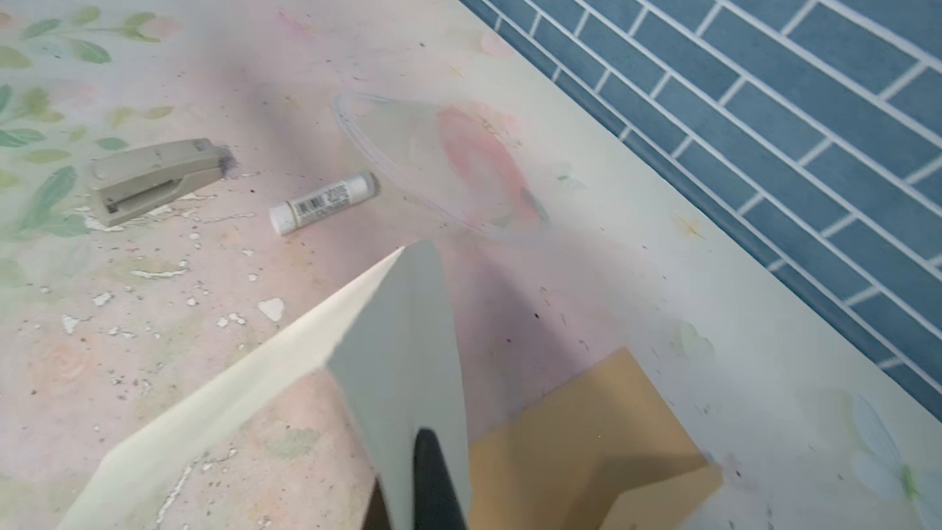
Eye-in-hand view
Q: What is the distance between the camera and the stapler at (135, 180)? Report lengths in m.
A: 0.362 metres
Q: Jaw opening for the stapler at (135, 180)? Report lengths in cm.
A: 4.9 centimetres
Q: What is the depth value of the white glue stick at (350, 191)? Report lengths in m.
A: 0.415 metres
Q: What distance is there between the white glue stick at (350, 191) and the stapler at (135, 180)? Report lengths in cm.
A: 17.7 centimetres
